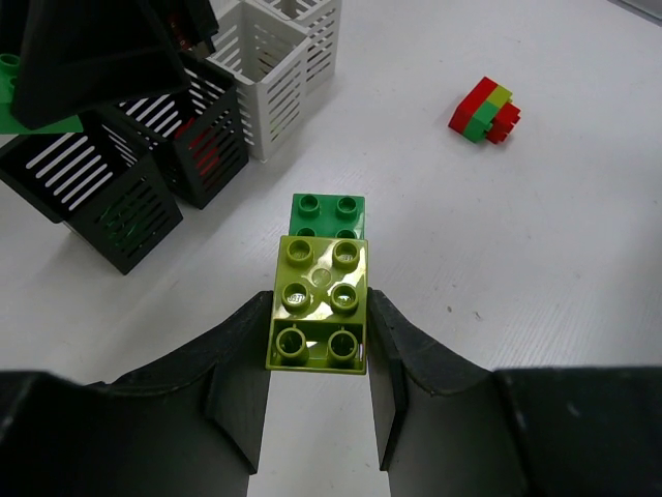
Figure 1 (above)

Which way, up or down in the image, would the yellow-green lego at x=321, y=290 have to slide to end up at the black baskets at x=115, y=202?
Up.
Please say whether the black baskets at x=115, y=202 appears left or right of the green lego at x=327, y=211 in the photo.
Left.
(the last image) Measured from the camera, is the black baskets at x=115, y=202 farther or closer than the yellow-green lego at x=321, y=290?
Farther.
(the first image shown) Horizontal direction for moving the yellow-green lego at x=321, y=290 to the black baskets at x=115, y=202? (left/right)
Left.
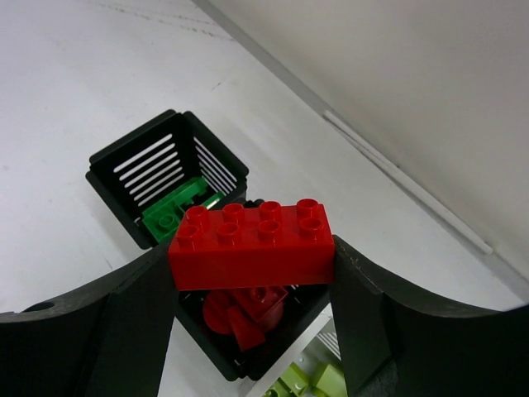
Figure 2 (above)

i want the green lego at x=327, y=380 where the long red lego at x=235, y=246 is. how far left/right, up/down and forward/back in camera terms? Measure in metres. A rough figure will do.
Left: 0.06 m; up: 0.12 m; back: 0.12 m.
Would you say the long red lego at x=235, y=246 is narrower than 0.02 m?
No.
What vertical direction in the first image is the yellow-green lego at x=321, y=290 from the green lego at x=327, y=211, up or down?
Down.
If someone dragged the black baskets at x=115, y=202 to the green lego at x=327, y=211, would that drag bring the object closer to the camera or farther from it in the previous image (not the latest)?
Closer.
